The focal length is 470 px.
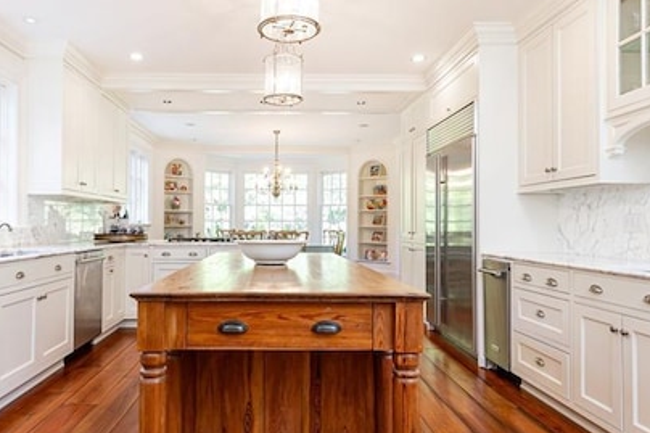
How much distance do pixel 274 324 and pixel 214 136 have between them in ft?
22.7

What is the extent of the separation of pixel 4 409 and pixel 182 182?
626cm

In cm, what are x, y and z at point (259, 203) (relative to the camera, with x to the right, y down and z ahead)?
(-140, -27, 960)

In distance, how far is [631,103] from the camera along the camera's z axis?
2.77 meters

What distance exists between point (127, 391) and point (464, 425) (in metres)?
2.13

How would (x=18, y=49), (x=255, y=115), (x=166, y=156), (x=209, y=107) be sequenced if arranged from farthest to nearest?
(x=166, y=156)
(x=255, y=115)
(x=209, y=107)
(x=18, y=49)

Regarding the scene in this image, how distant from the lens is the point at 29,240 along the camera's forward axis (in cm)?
380

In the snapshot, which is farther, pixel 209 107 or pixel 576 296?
pixel 209 107

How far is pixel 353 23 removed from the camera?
3.59m

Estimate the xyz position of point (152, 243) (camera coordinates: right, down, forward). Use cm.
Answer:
(-198, 31, 512)

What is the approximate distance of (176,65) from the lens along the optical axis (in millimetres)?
4428

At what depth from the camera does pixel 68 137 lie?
13.0 ft

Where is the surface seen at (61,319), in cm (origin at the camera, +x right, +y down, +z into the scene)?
(-203, 79, 339)

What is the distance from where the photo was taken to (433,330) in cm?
507

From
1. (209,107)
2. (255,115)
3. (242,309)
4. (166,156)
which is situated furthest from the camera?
(166,156)

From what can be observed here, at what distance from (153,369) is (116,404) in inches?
67.7

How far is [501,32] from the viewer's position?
151 inches

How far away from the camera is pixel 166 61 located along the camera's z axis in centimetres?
433

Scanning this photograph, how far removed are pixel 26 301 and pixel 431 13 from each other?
3500 mm

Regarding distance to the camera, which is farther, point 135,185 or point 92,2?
point 135,185

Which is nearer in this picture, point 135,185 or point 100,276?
point 100,276

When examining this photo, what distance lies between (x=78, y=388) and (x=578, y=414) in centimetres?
313

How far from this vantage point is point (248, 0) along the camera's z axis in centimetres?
318
